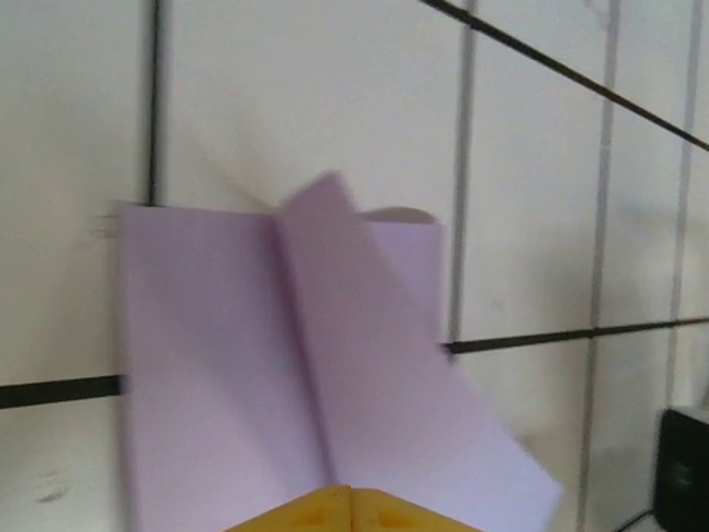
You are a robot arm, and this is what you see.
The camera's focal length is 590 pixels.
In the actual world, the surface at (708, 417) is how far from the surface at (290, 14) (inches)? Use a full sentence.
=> distance from the surface at (708, 417) to the surface at (290, 14) is roughly 6.6 inches
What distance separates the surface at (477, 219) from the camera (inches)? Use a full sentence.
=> The distance from the camera to the surface at (477, 219) is 7.5 inches.
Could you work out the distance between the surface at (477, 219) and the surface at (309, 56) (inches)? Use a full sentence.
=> Between the surface at (477, 219) and the surface at (309, 56), the distance is 3.1 inches.
